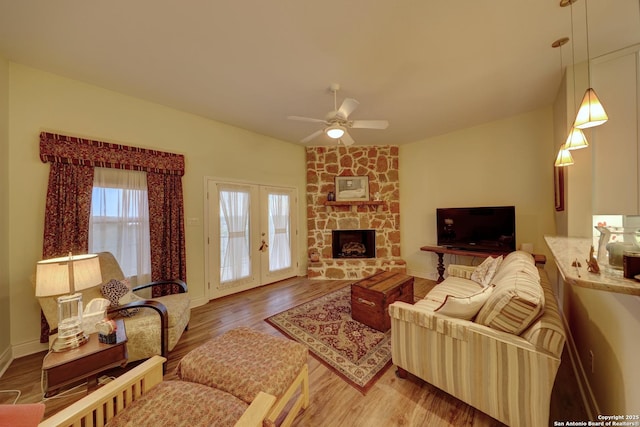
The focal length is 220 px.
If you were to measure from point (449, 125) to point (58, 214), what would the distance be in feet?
18.0

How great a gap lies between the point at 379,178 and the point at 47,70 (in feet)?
16.2

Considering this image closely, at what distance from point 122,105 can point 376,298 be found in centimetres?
387

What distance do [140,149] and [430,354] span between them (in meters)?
3.81

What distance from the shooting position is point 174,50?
2.02 metres

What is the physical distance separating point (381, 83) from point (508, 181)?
2848mm

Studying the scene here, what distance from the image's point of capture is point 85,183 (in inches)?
95.8

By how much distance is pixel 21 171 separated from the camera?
2.18 meters

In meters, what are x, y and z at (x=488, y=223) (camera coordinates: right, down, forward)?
(2.80, 0.17, 3.66)

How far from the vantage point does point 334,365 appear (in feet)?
6.60

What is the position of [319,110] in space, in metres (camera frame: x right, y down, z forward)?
(-0.01, -1.47, 3.14)

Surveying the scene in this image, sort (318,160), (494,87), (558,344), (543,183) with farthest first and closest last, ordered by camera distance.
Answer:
(318,160) > (543,183) > (494,87) > (558,344)

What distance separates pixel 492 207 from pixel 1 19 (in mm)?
5793

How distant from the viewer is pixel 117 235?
8.86ft

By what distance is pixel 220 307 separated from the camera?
3.30 m

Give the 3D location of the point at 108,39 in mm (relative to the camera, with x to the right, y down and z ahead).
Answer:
(-1820, -1497, 1896)

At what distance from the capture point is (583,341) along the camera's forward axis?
181 cm

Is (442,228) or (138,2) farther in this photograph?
(442,228)

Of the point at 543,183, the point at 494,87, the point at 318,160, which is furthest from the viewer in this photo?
the point at 318,160

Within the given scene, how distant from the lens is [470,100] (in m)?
3.01

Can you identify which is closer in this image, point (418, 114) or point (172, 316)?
point (172, 316)

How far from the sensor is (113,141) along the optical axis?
105 inches

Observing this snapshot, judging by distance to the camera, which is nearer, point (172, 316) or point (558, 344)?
point (558, 344)
